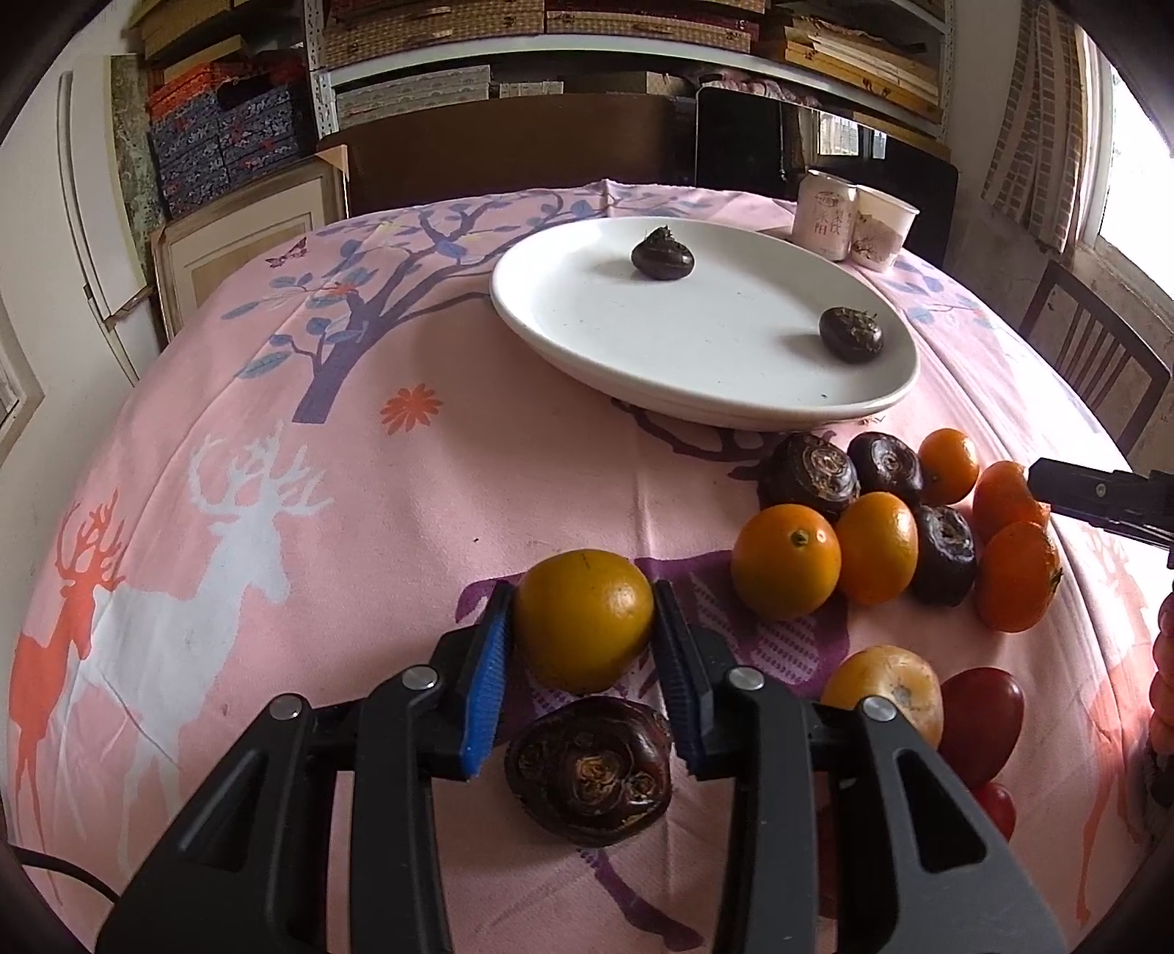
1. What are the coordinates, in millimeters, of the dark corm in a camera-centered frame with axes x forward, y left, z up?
[91, -2, -70]
